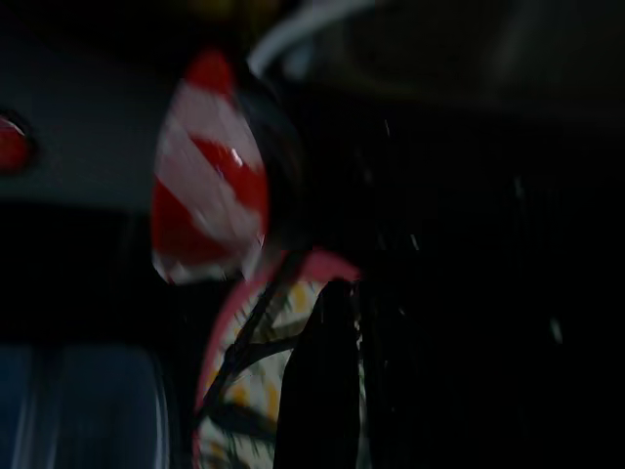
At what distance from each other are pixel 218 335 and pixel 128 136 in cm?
15.5

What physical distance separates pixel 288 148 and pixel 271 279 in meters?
0.073

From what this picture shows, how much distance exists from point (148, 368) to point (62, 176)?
20.8 cm

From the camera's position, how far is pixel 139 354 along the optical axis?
402mm

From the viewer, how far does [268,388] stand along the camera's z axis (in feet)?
0.695

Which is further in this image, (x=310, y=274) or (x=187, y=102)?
(x=187, y=102)

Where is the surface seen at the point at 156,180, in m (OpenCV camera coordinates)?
(-0.115, -0.038, 0.280)

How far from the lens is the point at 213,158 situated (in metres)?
0.289

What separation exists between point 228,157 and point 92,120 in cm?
9.2

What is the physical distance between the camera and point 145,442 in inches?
13.40

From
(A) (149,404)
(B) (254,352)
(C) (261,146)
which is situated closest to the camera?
(C) (261,146)

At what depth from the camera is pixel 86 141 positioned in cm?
26.7

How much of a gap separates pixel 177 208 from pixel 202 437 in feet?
0.506

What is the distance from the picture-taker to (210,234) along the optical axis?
28.0 cm

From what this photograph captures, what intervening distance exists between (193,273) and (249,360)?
6.0 centimetres

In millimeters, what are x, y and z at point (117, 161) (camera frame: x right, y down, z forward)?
(-144, -52, 283)

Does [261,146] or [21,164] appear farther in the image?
[21,164]

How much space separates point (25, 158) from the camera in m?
0.251

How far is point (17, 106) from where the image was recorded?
0.235 m

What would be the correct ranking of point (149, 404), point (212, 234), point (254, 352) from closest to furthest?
point (254, 352)
point (212, 234)
point (149, 404)

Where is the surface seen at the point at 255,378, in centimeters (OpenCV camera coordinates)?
(-3.5, 8.1, 22.1)

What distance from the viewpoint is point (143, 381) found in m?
0.376
